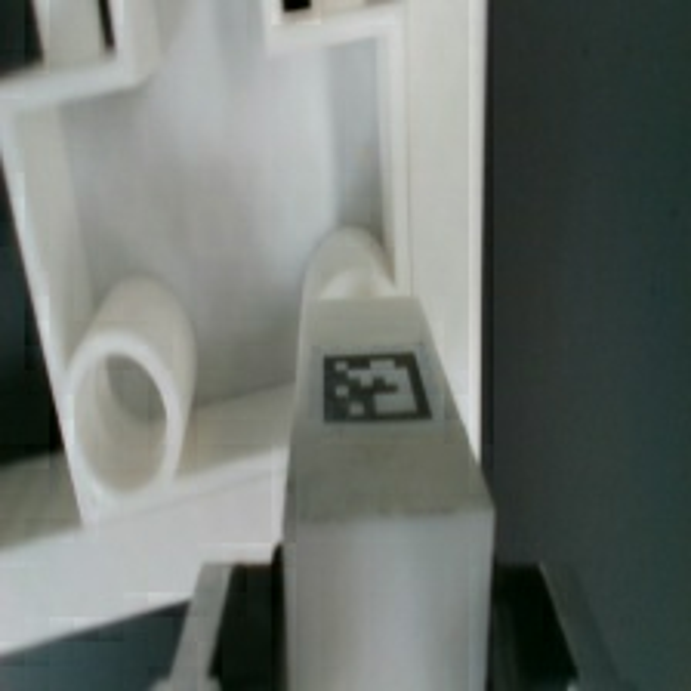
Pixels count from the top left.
Input: Need depth of point column 146, row 356 from the camera. Answer in a sentence.
Output: The camera sees point column 146, row 356 at a depth of 14.0 cm.
Input: Need depth of point column 189, row 495 from the camera. Answer in a sentence.
Output: The camera sees point column 189, row 495 at a depth of 15.4 cm.
Input: Need depth of point column 328, row 226 from the camera. Answer in a sentence.
Output: The camera sees point column 328, row 226 at a depth of 16.5 cm.
Input: Need depth of point column 269, row 269 from the camera. Answer in a sentence.
Output: The camera sees point column 269, row 269 at a depth of 16.6 cm.
